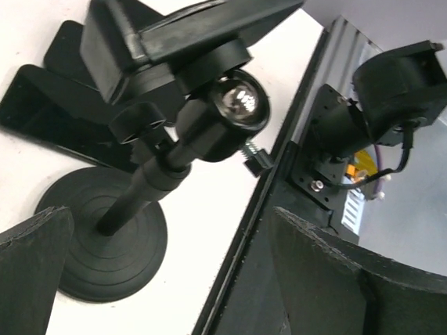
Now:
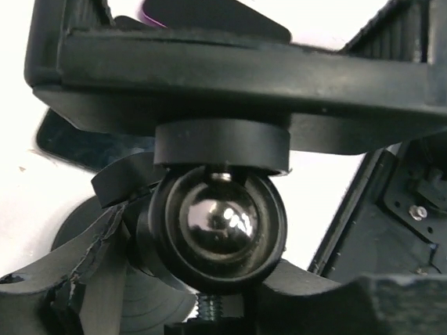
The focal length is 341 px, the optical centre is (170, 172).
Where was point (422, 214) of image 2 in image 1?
[320, 186]
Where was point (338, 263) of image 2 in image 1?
[261, 226]
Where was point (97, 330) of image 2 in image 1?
on the gripper
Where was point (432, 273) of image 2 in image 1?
[331, 232]
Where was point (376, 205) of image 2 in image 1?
[286, 181]
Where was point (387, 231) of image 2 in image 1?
[296, 201]
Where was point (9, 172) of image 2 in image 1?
out of view
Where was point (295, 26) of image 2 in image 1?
hidden
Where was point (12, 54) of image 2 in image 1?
out of view
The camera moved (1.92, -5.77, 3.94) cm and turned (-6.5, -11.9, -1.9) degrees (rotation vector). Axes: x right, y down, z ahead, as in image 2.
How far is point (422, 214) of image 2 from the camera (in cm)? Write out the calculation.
In image 1: (320, 186)
Lens distortion: small
Without the rotation = (320, 186) rotated by (6.5, 11.9, 1.9) degrees = (415, 153)
Shift in y = 153 - 214 = -61 px
Pixels from centre = 153 - 172 = -19 px
Depth = (focal length * move down - pixels from centre * move ahead) / shift = (341 * (-5.77) - (-19) * 3.94) / (-61) = (-1967.57 - (-74.86)) / (-61) = -1892.71 / (-61) = 31.0 cm
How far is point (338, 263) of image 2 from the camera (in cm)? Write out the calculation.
In image 1: (261, 226)
Lens distortion: small
Without the rotation = (261, 226) rotated by (6.5, 11.9, 1.9) degrees = (339, 194)
Shift in y = 194 - 263 = -69 px
Pixels from centre = 194 - 172 = 22 px
Depth = (focal length * move down - pixels from centre * move ahead) / shift = (341 * (-5.77) - 22 * 3.94) / (-69) = (-1967.57 - 86.68) / (-69) = -2054.25 / (-69) = 29.8 cm
